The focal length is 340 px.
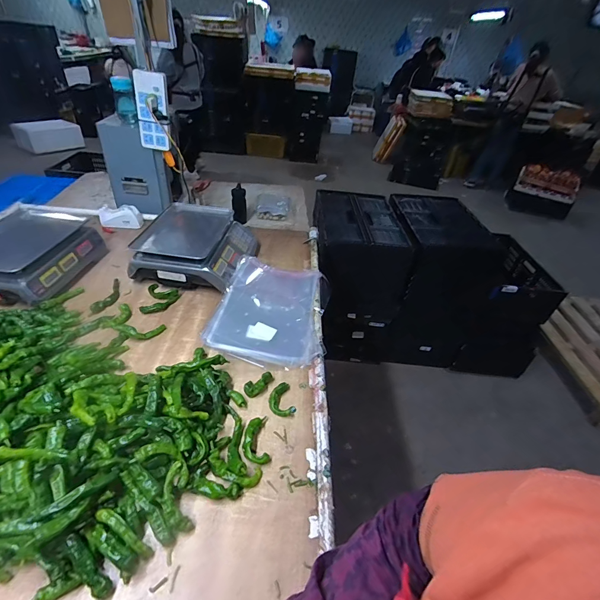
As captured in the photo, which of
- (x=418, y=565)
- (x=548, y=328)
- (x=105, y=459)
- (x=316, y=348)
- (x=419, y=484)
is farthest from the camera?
(x=548, y=328)

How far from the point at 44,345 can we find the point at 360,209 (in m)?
1.49

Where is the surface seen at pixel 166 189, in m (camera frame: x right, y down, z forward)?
(-0.561, -0.466, 1.423)

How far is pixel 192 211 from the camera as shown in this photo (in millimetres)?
1231

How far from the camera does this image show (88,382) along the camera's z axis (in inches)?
27.09

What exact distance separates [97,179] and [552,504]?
217.2 cm

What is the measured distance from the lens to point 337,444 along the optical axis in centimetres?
156.7

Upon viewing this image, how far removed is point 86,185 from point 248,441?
67.49 inches

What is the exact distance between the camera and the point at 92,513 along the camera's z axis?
538mm

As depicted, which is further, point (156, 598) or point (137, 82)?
point (137, 82)

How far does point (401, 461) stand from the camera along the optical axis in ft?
5.34

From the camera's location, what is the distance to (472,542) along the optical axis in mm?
234

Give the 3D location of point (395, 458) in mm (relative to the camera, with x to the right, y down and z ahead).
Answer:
(466, 769, 1643)

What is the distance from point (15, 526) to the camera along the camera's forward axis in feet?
1.66

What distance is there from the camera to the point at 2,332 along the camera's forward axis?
80.2 cm

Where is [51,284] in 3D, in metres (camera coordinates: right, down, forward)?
(-0.705, -0.043, 0.958)

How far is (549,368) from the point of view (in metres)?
1.98

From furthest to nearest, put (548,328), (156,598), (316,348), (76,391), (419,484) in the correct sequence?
(548,328), (419,484), (316,348), (76,391), (156,598)

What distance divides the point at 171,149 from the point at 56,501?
112.9 centimetres

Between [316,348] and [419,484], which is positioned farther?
[419,484]

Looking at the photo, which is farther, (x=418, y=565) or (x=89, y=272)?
(x=89, y=272)

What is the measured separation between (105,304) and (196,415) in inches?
20.09

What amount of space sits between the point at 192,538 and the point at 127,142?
1.39m
